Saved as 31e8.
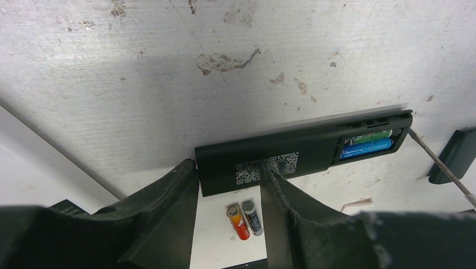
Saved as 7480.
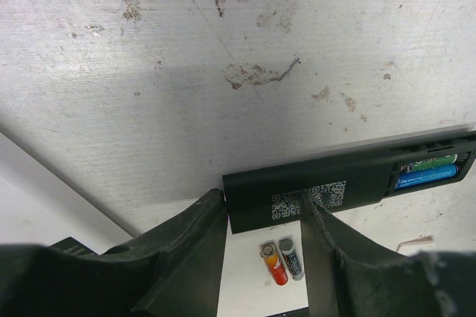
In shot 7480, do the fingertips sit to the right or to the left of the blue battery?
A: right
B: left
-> B
